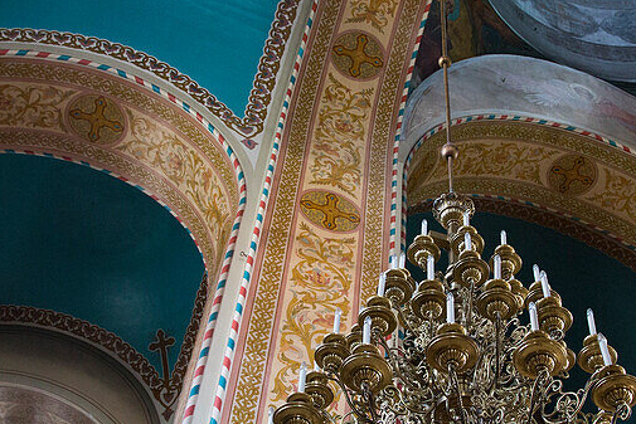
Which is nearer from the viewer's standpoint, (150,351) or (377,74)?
(377,74)

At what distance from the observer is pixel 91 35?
6.34 meters

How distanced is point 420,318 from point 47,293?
5.23 metres

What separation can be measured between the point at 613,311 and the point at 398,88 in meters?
3.64

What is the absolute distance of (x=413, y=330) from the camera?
12.6 ft

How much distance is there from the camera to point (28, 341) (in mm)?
8146

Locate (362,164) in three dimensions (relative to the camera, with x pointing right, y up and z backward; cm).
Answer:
(29, 31, -607)

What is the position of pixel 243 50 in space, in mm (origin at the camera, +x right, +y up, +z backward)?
(-510, 1119, -6582)

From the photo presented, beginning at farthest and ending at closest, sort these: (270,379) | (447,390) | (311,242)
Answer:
(311,242)
(270,379)
(447,390)

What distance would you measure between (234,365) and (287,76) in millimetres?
2611

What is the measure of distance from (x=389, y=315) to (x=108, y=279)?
17.1 feet

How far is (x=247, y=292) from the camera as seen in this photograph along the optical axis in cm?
485

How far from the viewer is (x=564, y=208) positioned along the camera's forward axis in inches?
308

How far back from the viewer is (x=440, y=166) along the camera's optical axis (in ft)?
24.7

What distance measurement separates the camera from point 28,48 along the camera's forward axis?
241 inches

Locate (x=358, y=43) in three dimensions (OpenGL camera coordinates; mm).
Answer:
(290, 1190, -6641)

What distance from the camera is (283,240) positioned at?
17.3 feet

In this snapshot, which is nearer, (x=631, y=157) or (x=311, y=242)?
(x=311, y=242)

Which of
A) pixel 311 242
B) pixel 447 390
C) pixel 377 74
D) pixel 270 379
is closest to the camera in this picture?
pixel 447 390

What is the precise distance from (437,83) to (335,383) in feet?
11.1

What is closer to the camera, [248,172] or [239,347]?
[239,347]

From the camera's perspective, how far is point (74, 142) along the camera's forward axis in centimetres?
636

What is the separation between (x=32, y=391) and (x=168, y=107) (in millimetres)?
3062
